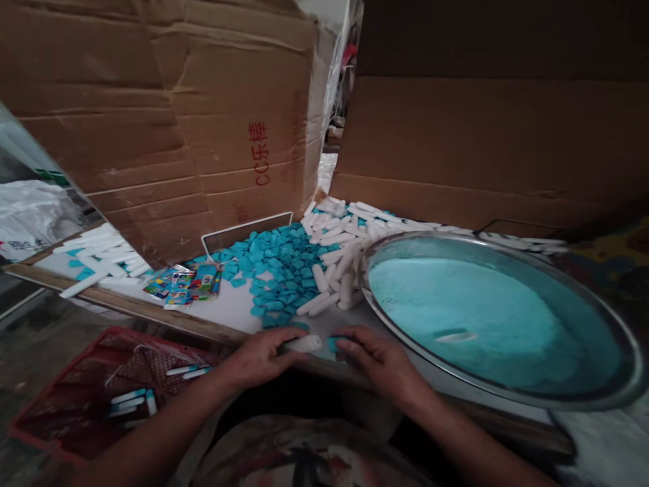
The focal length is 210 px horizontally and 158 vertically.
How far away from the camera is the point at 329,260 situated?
1.603 feet

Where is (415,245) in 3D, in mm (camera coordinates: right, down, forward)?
(204, 5, 538)

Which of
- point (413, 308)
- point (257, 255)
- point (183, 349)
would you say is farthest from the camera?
point (183, 349)

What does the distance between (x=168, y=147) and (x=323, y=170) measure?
28.24 inches

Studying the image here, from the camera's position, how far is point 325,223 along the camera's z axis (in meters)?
0.580

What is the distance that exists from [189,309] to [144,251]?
0.546 ft

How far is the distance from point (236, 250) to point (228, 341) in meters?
0.251

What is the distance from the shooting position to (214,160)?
12.38 inches

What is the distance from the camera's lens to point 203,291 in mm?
376

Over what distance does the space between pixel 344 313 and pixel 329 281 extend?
87 mm

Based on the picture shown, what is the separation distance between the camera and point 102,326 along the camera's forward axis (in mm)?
855

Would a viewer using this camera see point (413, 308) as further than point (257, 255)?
No

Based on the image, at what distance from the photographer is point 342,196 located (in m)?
0.667

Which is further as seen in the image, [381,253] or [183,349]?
[183,349]

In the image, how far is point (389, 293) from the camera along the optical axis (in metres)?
0.430

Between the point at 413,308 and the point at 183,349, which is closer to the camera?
the point at 413,308

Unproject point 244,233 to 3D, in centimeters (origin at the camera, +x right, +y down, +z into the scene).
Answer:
(-19.3, -3.1, 48.7)

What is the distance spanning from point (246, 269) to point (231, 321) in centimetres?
14.1

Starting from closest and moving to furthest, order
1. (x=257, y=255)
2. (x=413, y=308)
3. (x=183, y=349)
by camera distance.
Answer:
(x=413, y=308) < (x=257, y=255) < (x=183, y=349)

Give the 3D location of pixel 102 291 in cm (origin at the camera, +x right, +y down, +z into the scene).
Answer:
(-44.4, 12.9, 35.1)

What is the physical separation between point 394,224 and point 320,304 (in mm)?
371

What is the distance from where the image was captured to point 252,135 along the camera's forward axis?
326 mm

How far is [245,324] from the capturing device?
0.364 metres
